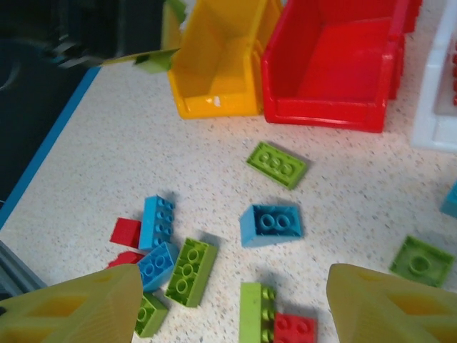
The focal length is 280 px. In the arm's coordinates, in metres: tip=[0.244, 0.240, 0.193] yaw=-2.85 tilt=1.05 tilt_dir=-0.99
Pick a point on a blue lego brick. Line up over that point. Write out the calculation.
Blue lego brick: pixel (267, 225)
Spot straight below the gripper: (330, 311)
Error right in the image ≈ -0.041 m
Error up in the image ≈ 0.075 m
Image right, in the arm's axes = (cos(yaw), sin(yaw)) = (cos(-2.85), sin(-2.85)) = (-0.958, -0.287)
Image up, in the arm's axes = (-sin(yaw), cos(yaw)) = (0.287, -0.958)
Move = error right · image right + error up · image up = -0.041 · (-0.958, -0.287) + 0.075 · (0.287, -0.958) = (0.061, -0.060) m
Target = tip + move = (0.244, 0.240) + (0.061, -0.060) = (0.305, 0.180) m
Length of the move = √(0.061² + (-0.060)²) = 0.086 m
Lined up before moving (within 0.02 m)? 0.086 ≥ 0.02, so no
